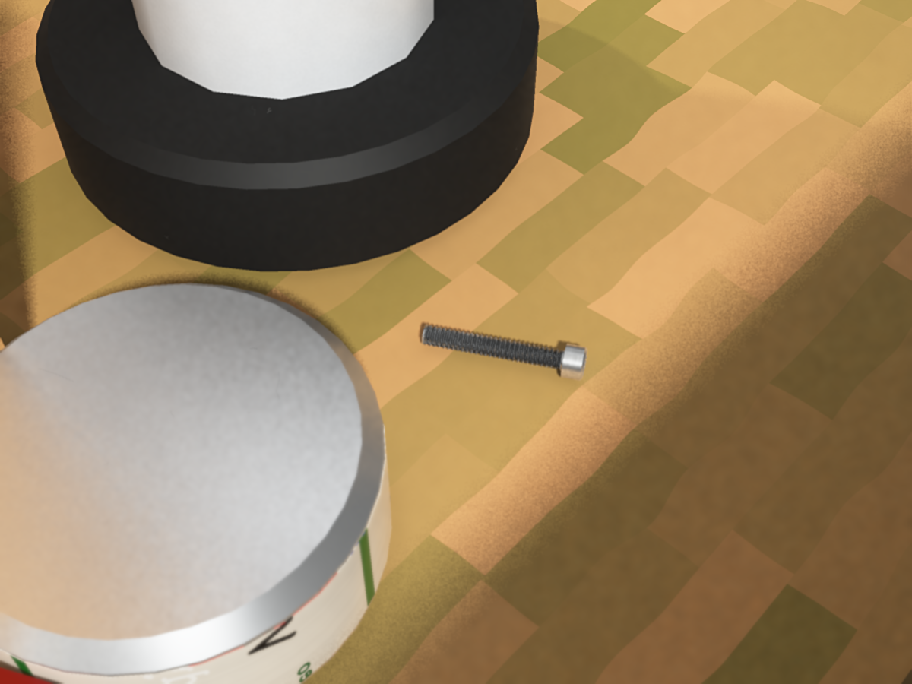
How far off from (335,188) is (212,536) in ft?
0.306

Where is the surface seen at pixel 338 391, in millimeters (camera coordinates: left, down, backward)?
(22, 9, -219)

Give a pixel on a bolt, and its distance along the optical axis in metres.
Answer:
(509, 350), 0.264 metres

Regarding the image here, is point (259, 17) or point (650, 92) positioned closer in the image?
point (259, 17)

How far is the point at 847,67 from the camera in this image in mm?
337

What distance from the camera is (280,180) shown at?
260 millimetres

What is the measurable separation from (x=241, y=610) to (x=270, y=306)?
0.215 ft

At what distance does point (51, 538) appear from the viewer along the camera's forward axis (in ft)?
0.655

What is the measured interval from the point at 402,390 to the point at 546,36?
5.38 inches

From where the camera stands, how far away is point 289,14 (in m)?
0.257

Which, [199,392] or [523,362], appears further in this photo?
[523,362]

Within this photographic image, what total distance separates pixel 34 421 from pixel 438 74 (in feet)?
0.411

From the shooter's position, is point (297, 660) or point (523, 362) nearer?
point (297, 660)

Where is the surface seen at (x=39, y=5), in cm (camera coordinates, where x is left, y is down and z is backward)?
(12.7, -10.2, -35.6)

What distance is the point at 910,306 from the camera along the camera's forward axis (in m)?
0.279

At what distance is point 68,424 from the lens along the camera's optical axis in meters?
0.215

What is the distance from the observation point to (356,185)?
0.264m

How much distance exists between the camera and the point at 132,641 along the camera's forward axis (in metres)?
0.188
